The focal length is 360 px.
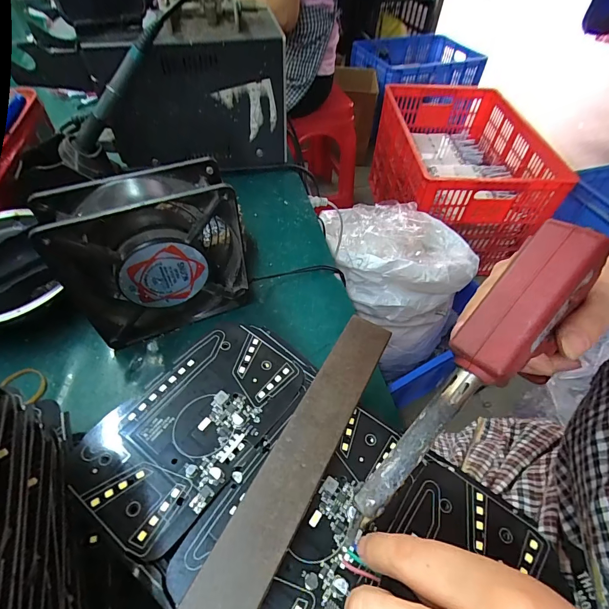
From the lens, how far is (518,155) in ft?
4.617

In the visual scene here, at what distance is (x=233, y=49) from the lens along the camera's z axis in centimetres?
32.6

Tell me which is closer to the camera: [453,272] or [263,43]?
[263,43]

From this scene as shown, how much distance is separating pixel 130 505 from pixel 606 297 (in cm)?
26.8

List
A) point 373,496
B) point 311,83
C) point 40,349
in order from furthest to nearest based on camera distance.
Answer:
point 311,83 > point 40,349 > point 373,496

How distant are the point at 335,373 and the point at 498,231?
49.49 inches

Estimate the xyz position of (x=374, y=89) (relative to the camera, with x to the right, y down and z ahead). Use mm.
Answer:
(316, -966, 1608)

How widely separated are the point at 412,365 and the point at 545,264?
2.738ft

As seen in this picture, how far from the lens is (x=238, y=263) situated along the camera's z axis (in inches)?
11.38

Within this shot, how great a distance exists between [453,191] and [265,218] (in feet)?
3.073

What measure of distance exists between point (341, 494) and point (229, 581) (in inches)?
2.65

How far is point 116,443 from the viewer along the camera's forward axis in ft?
0.652

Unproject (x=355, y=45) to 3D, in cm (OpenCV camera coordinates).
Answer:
(23.9, -120.3, 166.3)

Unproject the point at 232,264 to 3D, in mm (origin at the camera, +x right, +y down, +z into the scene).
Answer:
(-60, -34, 299)

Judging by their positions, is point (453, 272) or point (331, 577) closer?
point (331, 577)

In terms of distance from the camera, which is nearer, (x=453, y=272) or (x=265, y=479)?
(x=265, y=479)

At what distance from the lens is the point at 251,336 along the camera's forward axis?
249mm

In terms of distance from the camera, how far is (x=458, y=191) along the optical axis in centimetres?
110.2

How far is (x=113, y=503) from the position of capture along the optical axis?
18.3 centimetres

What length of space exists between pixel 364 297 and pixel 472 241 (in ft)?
2.493

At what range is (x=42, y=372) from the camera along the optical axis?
0.897ft

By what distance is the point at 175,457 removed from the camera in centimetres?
19.8

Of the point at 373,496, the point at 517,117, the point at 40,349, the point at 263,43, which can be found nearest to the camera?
the point at 373,496
